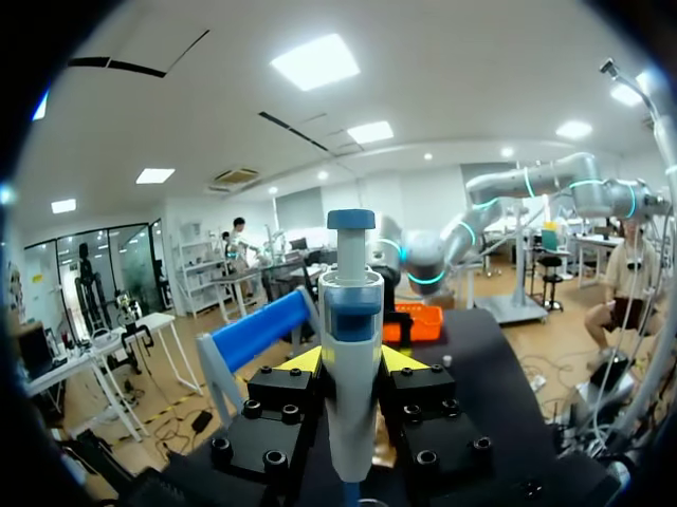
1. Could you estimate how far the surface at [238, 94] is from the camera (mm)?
Along the camera's viewing axis, the surface at [238, 94] is 1482 mm out.
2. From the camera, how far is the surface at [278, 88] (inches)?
From the viewpoint of this photo, the surface at [278, 88] is 62.0 in away.
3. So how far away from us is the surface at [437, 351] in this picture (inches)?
From the lens, the surface at [437, 351] is about 24.2 in away.
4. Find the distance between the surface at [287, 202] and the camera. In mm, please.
The distance from the camera to the surface at [287, 202] is 6210 mm.
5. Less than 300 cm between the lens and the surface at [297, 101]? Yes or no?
Yes.
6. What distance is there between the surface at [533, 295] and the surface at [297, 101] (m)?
The surface at [533, 295] and the surface at [297, 101] are 3.879 m apart.
